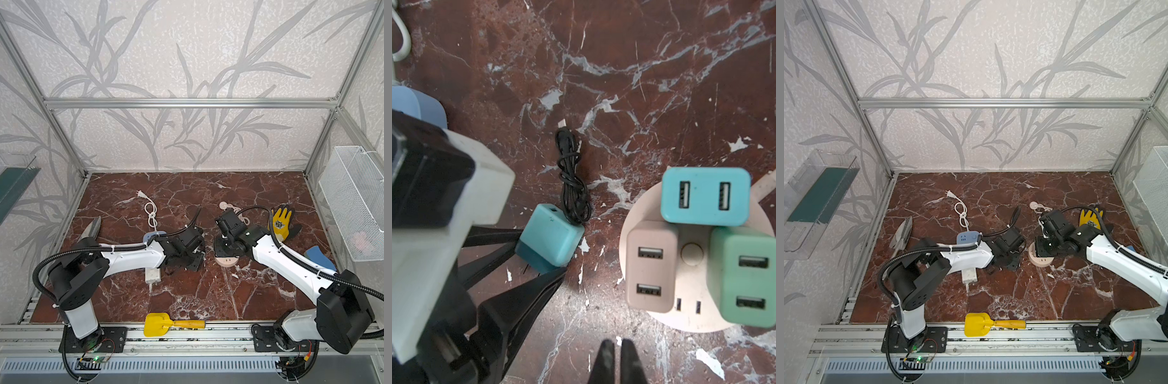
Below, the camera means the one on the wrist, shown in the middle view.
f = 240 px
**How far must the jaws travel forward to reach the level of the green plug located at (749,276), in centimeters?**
2.6 centimeters

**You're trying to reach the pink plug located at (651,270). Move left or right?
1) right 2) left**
1)

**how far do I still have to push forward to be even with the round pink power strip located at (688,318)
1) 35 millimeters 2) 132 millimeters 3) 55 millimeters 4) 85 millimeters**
3)

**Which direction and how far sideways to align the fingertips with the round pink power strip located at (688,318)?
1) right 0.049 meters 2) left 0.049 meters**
1)

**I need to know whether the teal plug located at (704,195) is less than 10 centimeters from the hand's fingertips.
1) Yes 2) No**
1)

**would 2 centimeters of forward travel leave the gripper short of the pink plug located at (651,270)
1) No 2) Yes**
2)

